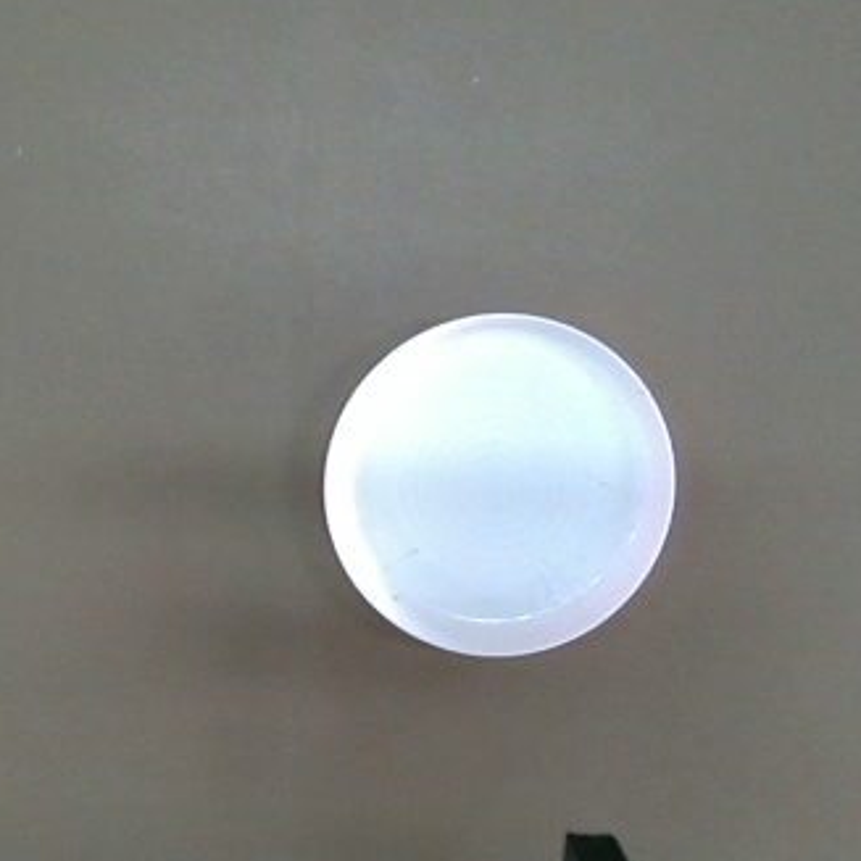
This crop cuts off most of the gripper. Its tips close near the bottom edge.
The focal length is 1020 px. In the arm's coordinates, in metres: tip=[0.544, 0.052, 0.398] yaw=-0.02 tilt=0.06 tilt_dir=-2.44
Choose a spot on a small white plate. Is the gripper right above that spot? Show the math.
Small white plate: pixel (501, 454)
Going straight down, the gripper lands at: (348, 481)
Error right in the image ≈ 0.083 m
Error up in the image ≈ 0.014 m
Image right, in the arm's axes = (cos(yaw), sin(yaw)) = (cos(-0.02), sin(-0.02)) = (1.000, -0.020)
Image up, in the arm's axes = (-sin(yaw), cos(yaw)) = (0.020, 1.000)
Move = error right × image right + error up × image up = 0.083 × (1.000, -0.020) + 0.014 × (0.020, 1.000) = (0.083, 0.012) m
Goal = tip + move = (0.544, 0.052) + (0.083, 0.012) = (0.627, 0.064) m
Length of the move = √(0.083² + 0.012²) = 0.084 m
Lined up (within 0.02 m)? 0.084 ≥ 0.02, so no
